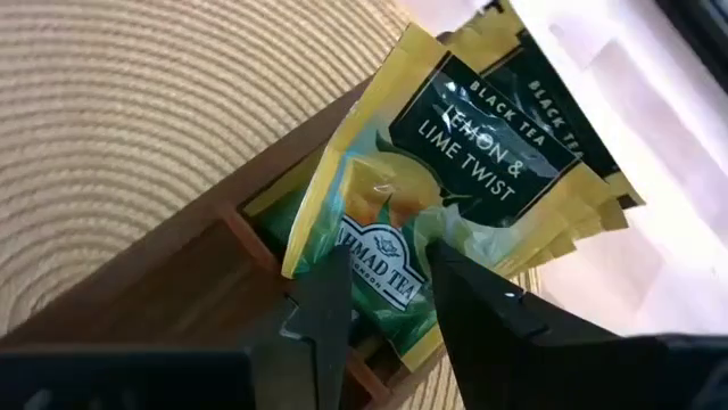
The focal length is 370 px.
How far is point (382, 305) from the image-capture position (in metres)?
0.108

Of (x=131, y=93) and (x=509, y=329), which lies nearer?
(x=509, y=329)

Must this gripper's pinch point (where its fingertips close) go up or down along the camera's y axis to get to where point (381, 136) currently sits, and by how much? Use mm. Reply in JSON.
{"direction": "up", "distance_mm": 36}

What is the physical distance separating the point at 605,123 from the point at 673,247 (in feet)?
0.273

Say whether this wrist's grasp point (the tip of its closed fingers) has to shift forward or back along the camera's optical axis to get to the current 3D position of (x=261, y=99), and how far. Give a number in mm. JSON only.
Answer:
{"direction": "forward", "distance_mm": 30}

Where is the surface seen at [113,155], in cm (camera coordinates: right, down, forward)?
(-8.2, -1.6, 12.1)

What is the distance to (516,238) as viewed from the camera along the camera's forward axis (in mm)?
105

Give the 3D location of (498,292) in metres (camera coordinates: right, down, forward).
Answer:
(0.027, 0.018, 0.075)

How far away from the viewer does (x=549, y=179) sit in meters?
0.100

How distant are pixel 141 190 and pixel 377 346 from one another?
0.092m

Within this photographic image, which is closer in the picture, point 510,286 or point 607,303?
point 510,286

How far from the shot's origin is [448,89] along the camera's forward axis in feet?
0.313

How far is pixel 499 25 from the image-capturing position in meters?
0.093

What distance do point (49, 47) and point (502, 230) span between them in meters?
0.150

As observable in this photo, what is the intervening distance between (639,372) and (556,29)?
20.4cm

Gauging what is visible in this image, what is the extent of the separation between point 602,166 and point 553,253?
27 millimetres

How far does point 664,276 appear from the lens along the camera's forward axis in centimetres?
20.5

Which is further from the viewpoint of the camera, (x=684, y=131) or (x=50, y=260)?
(x=684, y=131)

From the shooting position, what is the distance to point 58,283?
113mm

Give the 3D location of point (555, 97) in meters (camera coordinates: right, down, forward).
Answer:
(0.050, -0.028, 0.096)

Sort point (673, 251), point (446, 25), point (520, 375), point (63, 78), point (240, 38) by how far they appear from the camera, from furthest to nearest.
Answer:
point (673, 251), point (446, 25), point (240, 38), point (63, 78), point (520, 375)

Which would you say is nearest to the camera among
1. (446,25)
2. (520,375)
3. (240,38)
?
(520,375)

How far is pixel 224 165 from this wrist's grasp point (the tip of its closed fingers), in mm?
72

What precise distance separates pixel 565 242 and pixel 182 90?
13.4 centimetres

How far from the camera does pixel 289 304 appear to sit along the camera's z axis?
2.78 inches

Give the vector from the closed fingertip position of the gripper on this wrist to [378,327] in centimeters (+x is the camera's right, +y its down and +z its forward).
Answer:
(-0.6, 1.8, 0.0)

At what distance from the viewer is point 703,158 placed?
226 millimetres
